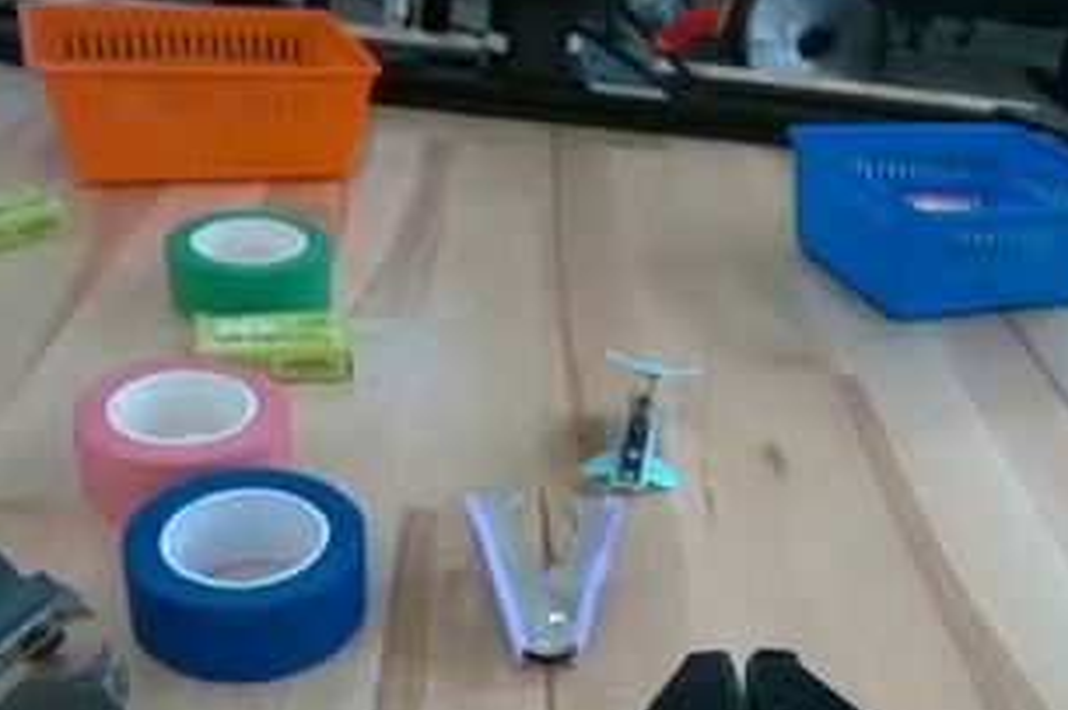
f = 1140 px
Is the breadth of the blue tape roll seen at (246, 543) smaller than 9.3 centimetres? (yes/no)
Yes
